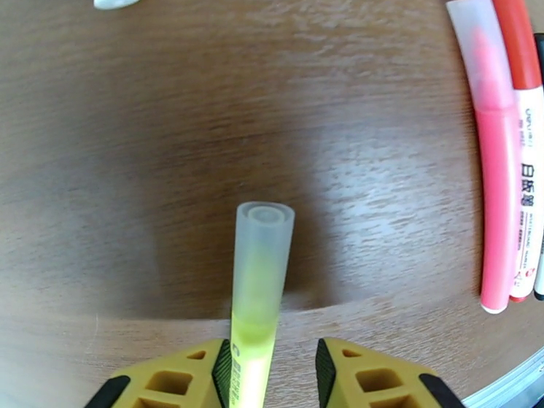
Query: Look at the pink pen at [495, 153]: is the yellow pen at [261, 270] to its left or its right in the photo?
A. right
B. left
Result: B. left
Query: For the gripper to avoid the pink pen at [495, 153], is the correct image-space direction down or up?
A. up
B. down
Result: B. down
Query: Relative to the photo, should the pink pen at [495, 153] be pushed down or up so it arrives at the yellow pen at [261, 270]?
A. up
B. down
Result: B. down
